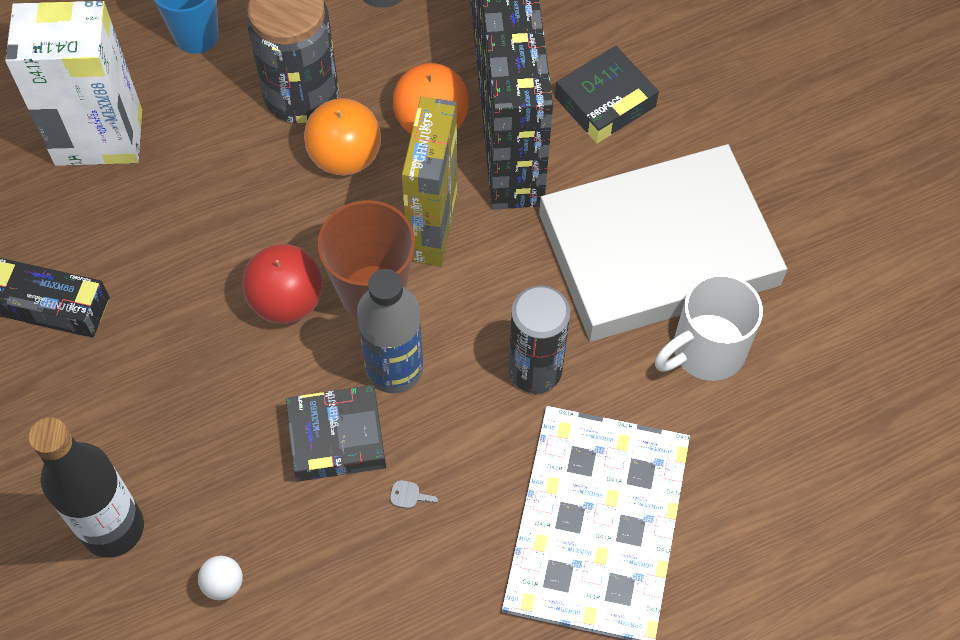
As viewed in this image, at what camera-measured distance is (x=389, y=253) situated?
1.462 metres

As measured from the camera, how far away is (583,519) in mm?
1364

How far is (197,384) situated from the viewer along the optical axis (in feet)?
4.704

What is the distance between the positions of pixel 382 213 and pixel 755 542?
470 mm

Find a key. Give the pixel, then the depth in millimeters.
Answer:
[408,495], 1381 millimeters

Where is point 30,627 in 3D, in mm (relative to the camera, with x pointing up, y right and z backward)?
(-278, -407, -1327)

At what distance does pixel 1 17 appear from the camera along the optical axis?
1628mm

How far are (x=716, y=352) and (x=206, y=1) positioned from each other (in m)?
0.642

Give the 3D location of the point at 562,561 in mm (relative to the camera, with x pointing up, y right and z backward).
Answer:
(-222, 76, -1346)

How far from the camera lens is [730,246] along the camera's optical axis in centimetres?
146.2

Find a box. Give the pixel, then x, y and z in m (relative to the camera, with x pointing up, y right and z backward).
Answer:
(335, 433), at (-0.107, -0.136, -1.382)

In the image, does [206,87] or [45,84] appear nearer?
[45,84]

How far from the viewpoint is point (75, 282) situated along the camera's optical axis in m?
1.439

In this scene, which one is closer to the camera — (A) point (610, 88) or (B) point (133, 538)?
(B) point (133, 538)

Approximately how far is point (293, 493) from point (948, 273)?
695 millimetres

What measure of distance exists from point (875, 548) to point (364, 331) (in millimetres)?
515

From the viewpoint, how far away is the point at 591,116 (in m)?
1.538

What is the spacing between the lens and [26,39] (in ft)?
4.551
